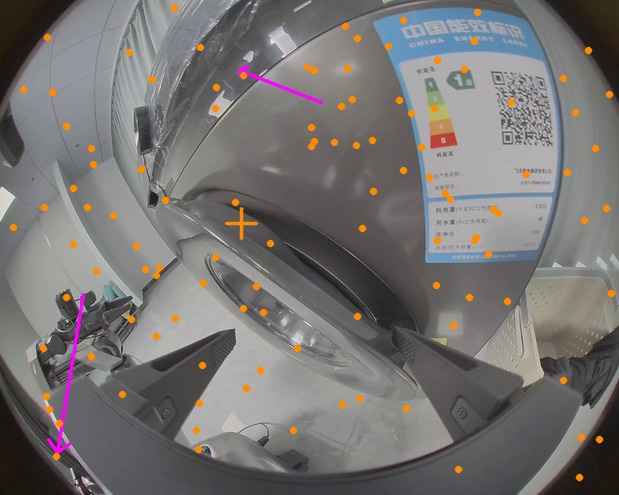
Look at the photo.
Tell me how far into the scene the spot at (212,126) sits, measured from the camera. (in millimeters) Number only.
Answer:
81
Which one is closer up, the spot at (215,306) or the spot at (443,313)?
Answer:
spot at (443,313)
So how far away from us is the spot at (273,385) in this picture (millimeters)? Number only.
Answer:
568
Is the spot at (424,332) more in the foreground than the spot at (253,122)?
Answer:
No.
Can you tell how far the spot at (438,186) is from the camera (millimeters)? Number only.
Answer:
53
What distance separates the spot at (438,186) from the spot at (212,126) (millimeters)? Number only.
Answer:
125
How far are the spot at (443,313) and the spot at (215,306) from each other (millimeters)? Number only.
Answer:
1469
